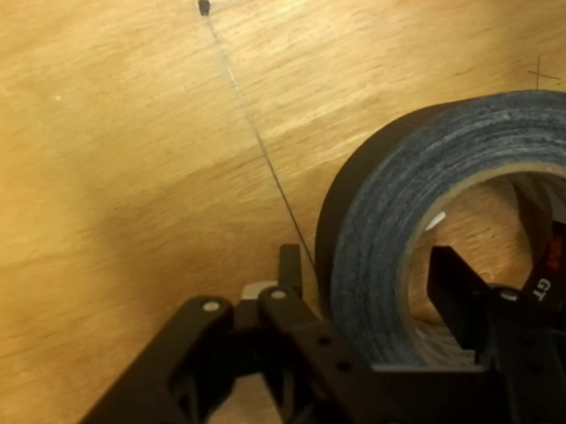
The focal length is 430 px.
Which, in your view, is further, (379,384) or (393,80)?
(393,80)

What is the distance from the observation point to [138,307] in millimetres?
193

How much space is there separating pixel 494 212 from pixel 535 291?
0.121 ft

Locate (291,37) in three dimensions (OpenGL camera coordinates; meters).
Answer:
(0.003, 0.070, -0.174)

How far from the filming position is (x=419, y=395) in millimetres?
88

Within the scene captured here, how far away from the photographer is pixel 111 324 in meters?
0.194

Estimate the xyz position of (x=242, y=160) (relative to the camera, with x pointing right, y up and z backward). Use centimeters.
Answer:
(-1.7, 2.2, -18.2)

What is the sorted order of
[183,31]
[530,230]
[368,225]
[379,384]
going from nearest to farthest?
[379,384] < [368,225] < [183,31] < [530,230]

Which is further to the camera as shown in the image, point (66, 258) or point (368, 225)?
point (66, 258)

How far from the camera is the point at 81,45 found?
0.171m

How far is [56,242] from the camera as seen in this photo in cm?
18.6

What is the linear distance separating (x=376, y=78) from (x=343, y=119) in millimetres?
21

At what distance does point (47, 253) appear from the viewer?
187mm

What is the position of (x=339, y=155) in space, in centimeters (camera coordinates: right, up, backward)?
(2.4, 2.4, -18.3)

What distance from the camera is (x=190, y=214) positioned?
0.610ft

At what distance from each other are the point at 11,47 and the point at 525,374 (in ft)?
0.658

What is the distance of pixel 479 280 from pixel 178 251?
120 millimetres

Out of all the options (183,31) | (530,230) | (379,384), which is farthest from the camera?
(530,230)

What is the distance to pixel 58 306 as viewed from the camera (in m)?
0.192

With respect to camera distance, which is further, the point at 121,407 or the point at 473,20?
the point at 473,20

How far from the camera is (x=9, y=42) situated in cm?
17.0

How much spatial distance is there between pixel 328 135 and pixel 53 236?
0.124m

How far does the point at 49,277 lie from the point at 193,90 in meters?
0.102
